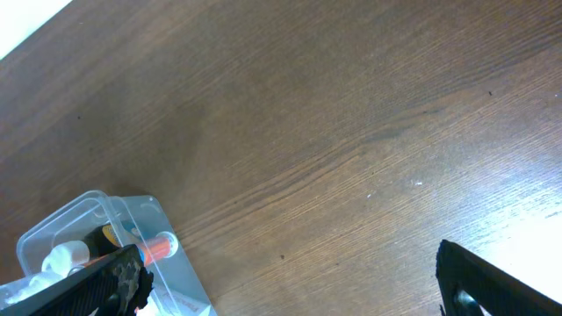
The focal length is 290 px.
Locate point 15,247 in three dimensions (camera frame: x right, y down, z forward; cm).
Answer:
(-41.5, 14.2, 44.5)

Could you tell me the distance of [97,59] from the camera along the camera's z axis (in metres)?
0.423

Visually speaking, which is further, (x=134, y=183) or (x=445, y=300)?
(x=134, y=183)

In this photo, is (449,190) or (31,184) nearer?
(449,190)

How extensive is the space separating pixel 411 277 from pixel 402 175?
117 mm

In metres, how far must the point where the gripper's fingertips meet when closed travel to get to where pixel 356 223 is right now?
0.262

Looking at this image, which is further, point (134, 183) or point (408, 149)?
point (134, 183)

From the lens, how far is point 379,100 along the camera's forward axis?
334 mm

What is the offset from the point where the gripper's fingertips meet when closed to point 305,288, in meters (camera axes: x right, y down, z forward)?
(0.033, 0.126, 0.252)

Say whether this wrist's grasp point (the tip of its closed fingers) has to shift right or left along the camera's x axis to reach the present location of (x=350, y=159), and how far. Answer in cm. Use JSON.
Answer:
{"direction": "right", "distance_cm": 8.6}

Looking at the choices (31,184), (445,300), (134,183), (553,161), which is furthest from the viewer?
(31,184)

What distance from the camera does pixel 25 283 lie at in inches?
11.04

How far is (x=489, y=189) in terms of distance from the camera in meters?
0.307

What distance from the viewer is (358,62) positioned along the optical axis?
341 millimetres

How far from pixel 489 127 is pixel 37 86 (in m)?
0.633

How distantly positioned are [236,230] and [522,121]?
1.142ft

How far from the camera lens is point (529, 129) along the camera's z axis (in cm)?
30.1

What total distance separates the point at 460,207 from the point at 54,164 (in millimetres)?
562

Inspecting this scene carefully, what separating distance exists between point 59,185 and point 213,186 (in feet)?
0.839

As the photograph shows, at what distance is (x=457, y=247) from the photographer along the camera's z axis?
84 mm

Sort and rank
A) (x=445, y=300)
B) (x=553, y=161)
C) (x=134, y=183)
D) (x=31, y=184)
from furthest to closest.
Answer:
(x=31, y=184)
(x=134, y=183)
(x=553, y=161)
(x=445, y=300)

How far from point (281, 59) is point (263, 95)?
0.051 m

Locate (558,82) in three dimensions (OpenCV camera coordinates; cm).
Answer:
(29.4, -7.9, 29.7)

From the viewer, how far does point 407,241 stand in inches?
12.74

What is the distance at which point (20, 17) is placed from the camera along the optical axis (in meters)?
0.431

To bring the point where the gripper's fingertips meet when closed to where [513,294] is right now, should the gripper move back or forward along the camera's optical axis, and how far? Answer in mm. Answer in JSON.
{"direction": "back", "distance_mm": 31}

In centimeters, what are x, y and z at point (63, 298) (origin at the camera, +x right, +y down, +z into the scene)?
(-4.9, 3.2, 6.4)
